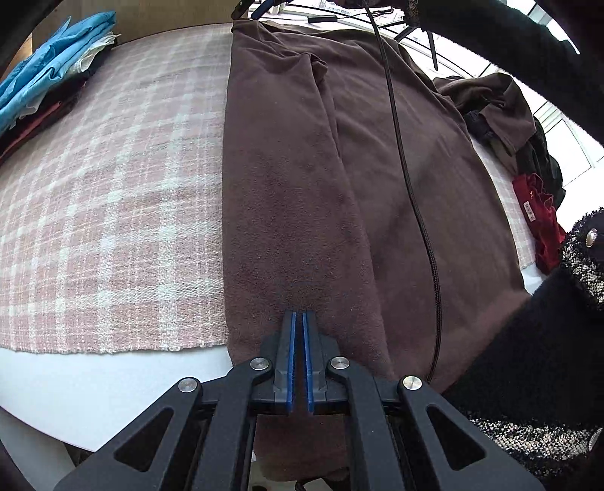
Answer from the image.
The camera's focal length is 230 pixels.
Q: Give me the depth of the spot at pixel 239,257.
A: 0.125 meters
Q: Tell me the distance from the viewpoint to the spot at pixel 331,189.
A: 0.139 meters
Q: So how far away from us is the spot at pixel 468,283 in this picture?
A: 0.180 meters
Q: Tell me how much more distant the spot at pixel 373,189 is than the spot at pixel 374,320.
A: 0.052 meters
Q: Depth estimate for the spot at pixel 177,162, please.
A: 0.159 meters
